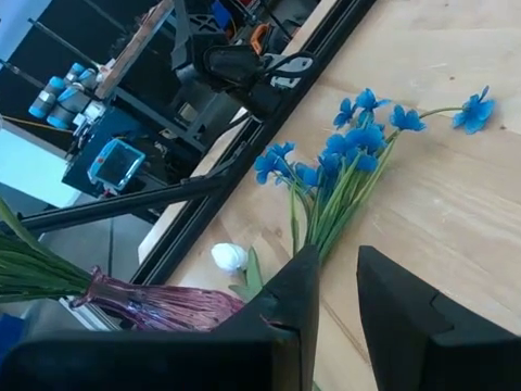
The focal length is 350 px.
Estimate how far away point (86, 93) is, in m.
2.203
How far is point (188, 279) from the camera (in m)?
0.470
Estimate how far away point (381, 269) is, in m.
0.086
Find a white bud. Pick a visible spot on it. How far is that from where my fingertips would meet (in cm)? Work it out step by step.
Where the fingertips would meet: pixel (341, 257), depth ~ 10.9 cm
White bud: pixel (230, 255), depth ~ 37.5 cm
Ahead = object depth - fingertip depth = 37.5 - 10.9 = 26.6 cm
Right of the fingertips ~ -9.2 cm
Down from the fingertips ~ 4.4 cm
Distance = sqrt(ahead**2 + right**2 + down**2) = sqrt(26.6**2 + (-9.2)**2 + 4.4**2) = 28.5 cm
